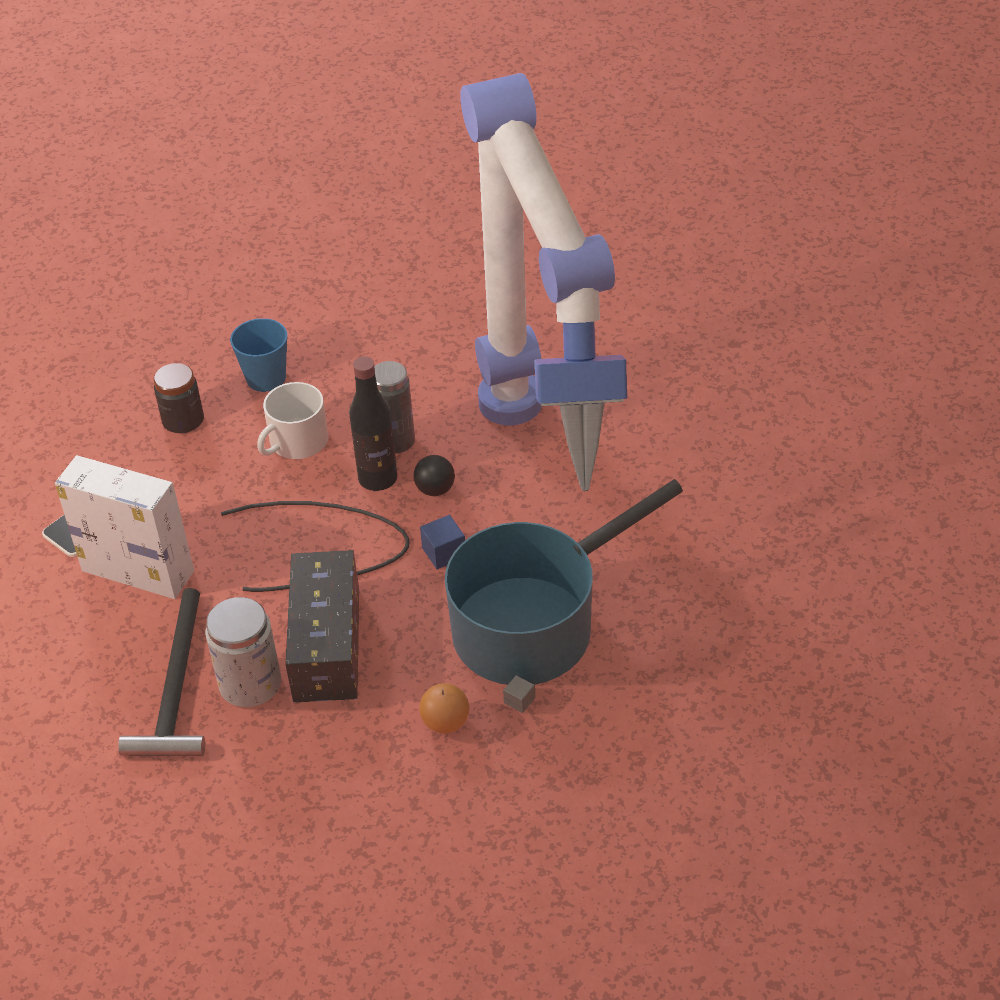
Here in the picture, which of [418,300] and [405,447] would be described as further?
[418,300]

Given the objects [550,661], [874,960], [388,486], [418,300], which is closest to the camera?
[874,960]

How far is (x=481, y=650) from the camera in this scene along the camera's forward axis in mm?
2440

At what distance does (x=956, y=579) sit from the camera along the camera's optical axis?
8.444 feet

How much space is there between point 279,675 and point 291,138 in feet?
4.193

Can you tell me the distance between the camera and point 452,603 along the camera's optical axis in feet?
7.967

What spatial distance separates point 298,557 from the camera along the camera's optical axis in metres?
2.537

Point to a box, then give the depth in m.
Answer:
(125, 526), 2.522 m

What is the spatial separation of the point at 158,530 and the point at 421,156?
110.2cm

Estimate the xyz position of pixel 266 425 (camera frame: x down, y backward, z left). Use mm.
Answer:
(-116, -2844, 365)

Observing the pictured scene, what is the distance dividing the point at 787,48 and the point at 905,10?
0.894 feet

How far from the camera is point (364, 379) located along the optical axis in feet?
8.509

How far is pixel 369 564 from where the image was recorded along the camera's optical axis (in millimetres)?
2636

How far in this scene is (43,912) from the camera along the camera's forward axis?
2.259 metres

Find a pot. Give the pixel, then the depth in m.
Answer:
(529, 595), 2.579 m

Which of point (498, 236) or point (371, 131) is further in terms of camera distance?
point (371, 131)

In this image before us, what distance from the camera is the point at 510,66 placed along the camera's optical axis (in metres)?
3.505

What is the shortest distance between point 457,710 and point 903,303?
43.65 inches

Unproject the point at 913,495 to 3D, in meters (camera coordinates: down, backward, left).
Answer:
(-0.007, -2.689, -0.610)
